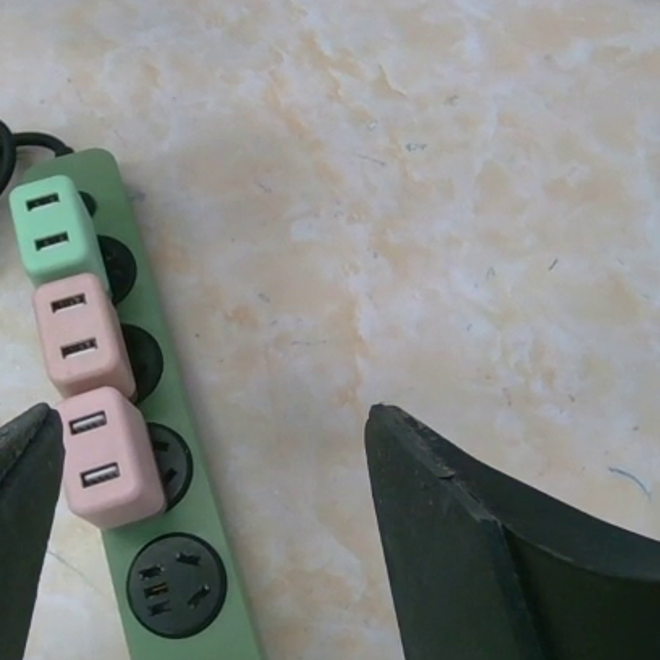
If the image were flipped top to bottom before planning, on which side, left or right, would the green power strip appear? Left
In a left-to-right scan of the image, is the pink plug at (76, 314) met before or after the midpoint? Before
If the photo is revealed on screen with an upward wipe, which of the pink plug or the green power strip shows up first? The green power strip
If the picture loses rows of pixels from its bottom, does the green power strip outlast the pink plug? No
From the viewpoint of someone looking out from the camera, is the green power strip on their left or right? Left
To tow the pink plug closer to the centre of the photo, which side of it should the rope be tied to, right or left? Right
